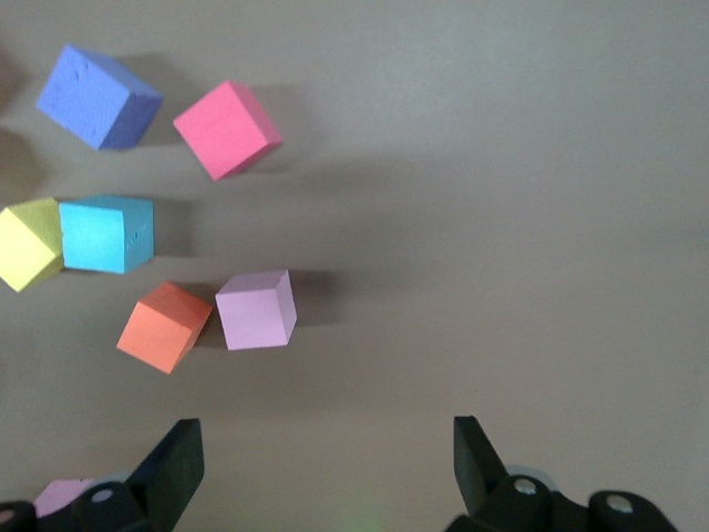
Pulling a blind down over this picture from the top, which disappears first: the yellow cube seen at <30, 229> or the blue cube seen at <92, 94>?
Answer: the blue cube
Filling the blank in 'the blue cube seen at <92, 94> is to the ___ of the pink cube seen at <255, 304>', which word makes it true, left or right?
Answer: left
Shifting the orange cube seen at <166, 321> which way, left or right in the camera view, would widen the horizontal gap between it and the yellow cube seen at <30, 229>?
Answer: right
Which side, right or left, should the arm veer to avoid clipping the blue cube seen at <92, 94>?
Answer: right
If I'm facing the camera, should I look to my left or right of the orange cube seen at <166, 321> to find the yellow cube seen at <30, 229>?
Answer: right
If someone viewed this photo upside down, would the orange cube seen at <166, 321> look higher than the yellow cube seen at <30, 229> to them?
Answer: yes
